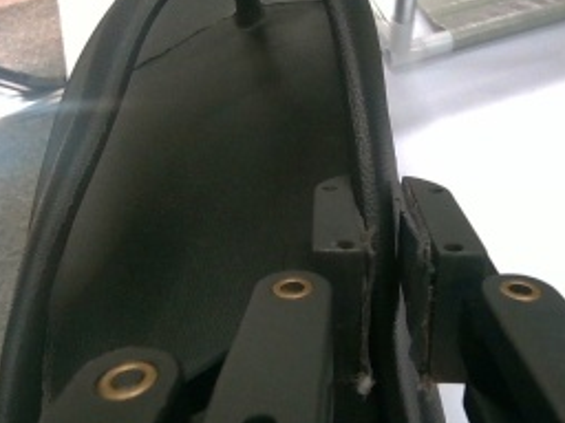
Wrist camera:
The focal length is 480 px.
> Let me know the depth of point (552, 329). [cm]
Depth: 6.2 cm.
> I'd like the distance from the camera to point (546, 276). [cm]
Point (546, 276) sits about 17.6 cm away.
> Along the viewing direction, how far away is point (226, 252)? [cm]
It's roughly 14.1 cm from the lens.
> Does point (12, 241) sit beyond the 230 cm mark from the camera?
nope
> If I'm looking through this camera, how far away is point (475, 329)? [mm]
Point (475, 329) sits about 73 mm away.
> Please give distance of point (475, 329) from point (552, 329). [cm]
1.3 cm
